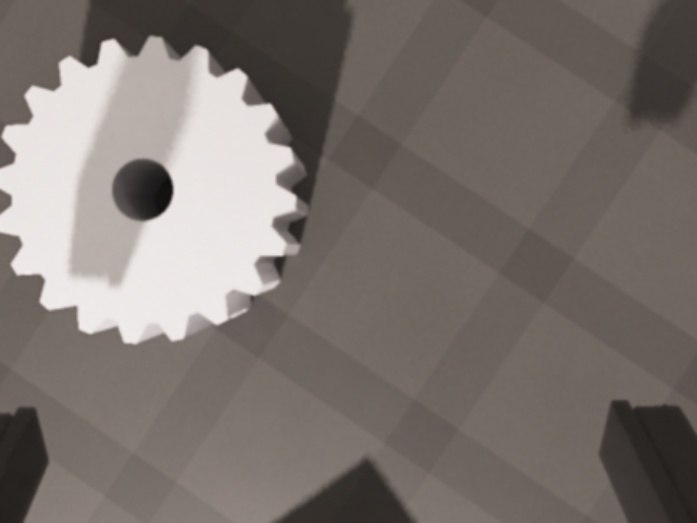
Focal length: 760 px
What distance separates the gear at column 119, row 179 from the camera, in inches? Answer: 4.3 inches
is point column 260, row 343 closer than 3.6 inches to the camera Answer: no
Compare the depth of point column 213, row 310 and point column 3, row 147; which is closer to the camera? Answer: point column 213, row 310
